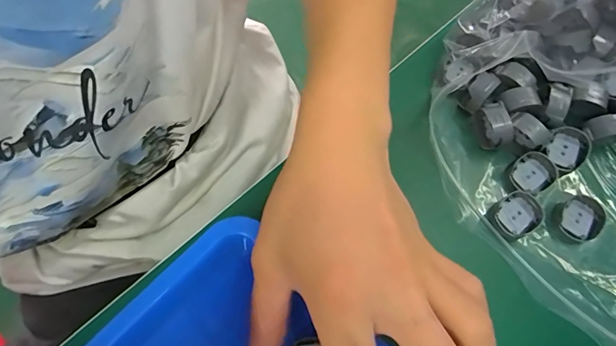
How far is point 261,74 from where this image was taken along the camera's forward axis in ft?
1.337

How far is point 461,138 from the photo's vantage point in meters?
0.280

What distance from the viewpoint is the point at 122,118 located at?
25.6 centimetres

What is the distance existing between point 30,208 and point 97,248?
89 mm

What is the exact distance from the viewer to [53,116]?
229 mm

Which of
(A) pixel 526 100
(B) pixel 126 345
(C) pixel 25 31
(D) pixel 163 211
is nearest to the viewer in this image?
(C) pixel 25 31

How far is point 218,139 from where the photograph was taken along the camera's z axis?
1.175 feet

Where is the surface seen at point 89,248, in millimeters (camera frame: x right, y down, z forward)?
(-177, 61, 346)

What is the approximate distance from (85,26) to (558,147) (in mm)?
283

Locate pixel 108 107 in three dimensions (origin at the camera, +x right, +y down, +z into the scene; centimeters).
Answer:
(-11.3, -3.7, 23.9)

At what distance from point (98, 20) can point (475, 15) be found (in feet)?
0.751

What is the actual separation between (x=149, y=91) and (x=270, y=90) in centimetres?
15.5

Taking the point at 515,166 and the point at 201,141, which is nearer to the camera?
the point at 515,166

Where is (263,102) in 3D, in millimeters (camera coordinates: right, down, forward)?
(-42, -69, 398)

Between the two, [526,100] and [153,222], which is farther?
[153,222]

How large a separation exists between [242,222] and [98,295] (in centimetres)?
23.0

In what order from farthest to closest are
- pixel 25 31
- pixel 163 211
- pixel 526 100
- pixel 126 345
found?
1. pixel 163 211
2. pixel 526 100
3. pixel 126 345
4. pixel 25 31

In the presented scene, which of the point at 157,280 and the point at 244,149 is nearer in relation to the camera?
the point at 157,280

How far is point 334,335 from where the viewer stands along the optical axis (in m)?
0.173

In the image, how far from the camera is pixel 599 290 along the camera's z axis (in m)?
0.234

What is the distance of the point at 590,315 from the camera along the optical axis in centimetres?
22.1

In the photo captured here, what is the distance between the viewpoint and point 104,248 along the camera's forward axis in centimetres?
34.6

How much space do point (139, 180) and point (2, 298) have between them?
0.906 metres
